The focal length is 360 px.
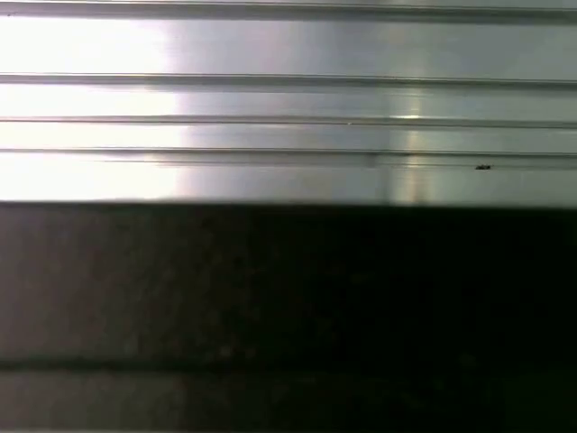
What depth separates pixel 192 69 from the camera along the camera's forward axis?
0.639 ft

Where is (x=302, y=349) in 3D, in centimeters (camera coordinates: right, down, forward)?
(0.6, 4.6, 12.8)

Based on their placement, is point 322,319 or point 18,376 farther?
point 18,376

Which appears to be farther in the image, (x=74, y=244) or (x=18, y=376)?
(x=18, y=376)

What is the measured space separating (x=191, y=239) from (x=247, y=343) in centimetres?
4.2

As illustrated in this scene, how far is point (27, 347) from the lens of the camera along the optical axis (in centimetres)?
13.8

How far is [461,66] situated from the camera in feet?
0.643

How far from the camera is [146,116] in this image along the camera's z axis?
199mm

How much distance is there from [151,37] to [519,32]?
20.3 cm

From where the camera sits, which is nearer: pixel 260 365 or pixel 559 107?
pixel 260 365

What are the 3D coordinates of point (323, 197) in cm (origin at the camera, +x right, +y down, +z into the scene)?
(2.0, -1.3, 19.6)

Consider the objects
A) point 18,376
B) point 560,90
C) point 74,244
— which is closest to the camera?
point 74,244

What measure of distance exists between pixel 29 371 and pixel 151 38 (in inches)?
6.75

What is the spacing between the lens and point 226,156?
0.662 feet

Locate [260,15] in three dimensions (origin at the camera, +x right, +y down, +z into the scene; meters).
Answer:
(-0.014, -0.111, 0.193)

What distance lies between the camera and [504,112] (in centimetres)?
19.9

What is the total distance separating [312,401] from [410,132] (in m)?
0.149

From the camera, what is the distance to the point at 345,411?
0.414ft

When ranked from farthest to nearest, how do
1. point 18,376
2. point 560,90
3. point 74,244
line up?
point 560,90 > point 18,376 > point 74,244

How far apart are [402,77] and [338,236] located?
117 mm

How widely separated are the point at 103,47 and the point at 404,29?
165 mm

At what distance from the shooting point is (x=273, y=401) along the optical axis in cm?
12.6

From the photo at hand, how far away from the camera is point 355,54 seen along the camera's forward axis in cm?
19.5
